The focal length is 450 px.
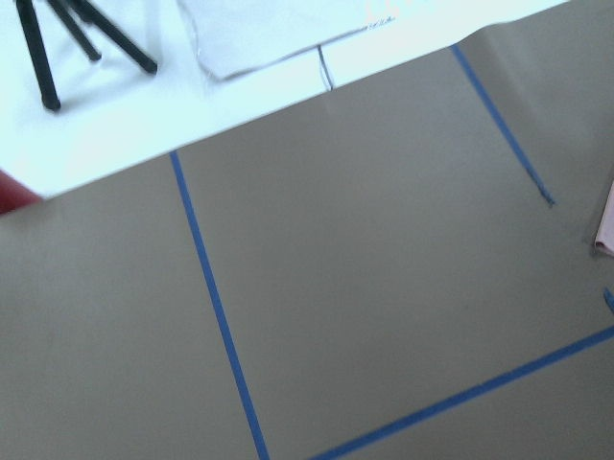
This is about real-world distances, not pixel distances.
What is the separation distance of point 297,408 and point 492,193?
0.333 m

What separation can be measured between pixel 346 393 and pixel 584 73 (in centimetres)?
50.4

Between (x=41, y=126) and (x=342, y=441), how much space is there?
2.259 ft

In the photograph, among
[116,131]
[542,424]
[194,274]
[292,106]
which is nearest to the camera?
[542,424]

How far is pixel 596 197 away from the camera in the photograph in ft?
1.701

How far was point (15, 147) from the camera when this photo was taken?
74.0 cm

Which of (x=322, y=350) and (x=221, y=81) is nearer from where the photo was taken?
(x=322, y=350)

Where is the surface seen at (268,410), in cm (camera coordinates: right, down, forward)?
(-4.2, 18.9, 47.3)

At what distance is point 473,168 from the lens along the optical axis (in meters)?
0.544

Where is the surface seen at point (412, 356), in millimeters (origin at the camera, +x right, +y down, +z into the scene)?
(112, 132, 478)

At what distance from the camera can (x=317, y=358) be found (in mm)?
486

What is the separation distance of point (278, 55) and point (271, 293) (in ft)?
1.444

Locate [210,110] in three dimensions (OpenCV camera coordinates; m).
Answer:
(-0.158, -0.199, 0.729)

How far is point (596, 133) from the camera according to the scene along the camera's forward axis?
0.546 metres

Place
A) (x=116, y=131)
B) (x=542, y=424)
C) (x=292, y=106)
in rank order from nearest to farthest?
(x=542, y=424) → (x=292, y=106) → (x=116, y=131)

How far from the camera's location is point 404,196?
540 millimetres

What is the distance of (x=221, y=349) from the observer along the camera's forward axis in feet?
1.634

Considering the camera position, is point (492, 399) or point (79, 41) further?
point (79, 41)

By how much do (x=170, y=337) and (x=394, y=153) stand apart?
34.8cm

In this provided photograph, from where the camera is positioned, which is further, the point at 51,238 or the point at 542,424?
the point at 51,238

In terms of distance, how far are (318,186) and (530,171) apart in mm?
255

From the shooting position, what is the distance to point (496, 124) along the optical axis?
0.562 metres

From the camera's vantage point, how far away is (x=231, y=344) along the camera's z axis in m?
0.499
